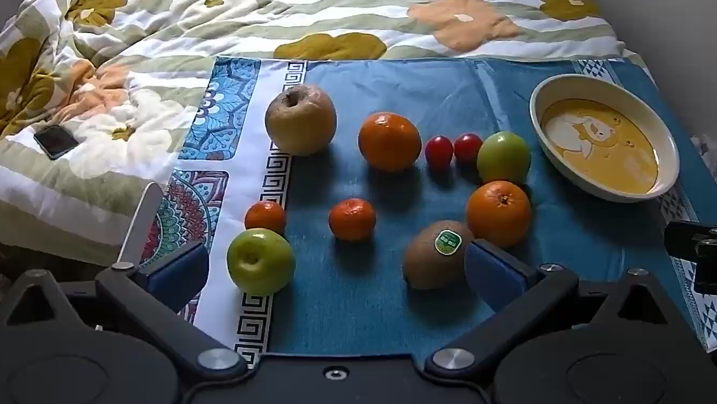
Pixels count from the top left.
To stretch a string straight from the camera to one object, which needs the longer string, the phone or the kiwi? Answer: the phone
Would light from a torch held at the kiwi have to travel right or left across the picture to reach the phone? Answer: left
Viewed from the camera, which direction does the phone move if it trades places with the yellowish apple: right or left? Answer: right
Suppose we store range-from-camera for the yellowish apple and the phone. Which gets the minimum of the two ranges, the phone or the yellowish apple? Answer: the yellowish apple
With y growing downward, would a filter keeping objects whose y is greater than the y of the kiwi keep the phone? Answer: no
